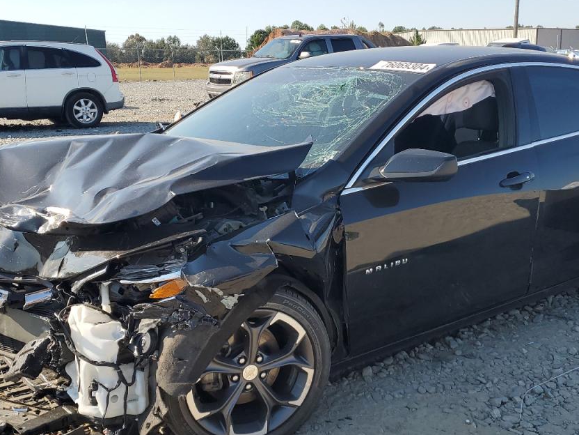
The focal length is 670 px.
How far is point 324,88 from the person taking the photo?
3950 millimetres

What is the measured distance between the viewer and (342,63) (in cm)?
425

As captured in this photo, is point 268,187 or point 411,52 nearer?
point 268,187

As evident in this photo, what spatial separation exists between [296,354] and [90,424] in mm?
953

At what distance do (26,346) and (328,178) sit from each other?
1519 mm

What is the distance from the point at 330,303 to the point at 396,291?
39 centimetres

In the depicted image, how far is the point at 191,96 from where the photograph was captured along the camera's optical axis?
22.2 meters

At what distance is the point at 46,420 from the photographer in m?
2.77

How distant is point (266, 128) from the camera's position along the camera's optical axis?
3.78 metres

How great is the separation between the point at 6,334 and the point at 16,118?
40.2 feet

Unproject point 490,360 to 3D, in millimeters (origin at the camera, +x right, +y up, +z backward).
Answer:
(1197, -848, -3883)

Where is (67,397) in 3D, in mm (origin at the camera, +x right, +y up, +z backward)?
(-966, -783, -2909)

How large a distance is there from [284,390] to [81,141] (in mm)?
1659

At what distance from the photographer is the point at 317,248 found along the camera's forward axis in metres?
2.96

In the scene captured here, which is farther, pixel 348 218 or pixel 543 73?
pixel 543 73

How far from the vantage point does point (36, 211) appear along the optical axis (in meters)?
2.85

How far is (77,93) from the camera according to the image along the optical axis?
1429 cm

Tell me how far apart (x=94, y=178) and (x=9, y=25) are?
45.9 metres

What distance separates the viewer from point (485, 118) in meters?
3.80

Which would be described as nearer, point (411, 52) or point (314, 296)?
point (314, 296)

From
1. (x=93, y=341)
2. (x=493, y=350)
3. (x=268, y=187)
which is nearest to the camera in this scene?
(x=93, y=341)

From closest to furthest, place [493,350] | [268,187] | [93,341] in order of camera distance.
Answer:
1. [93,341]
2. [268,187]
3. [493,350]

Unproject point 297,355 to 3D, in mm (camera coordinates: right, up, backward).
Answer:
(38, -641, -3056)
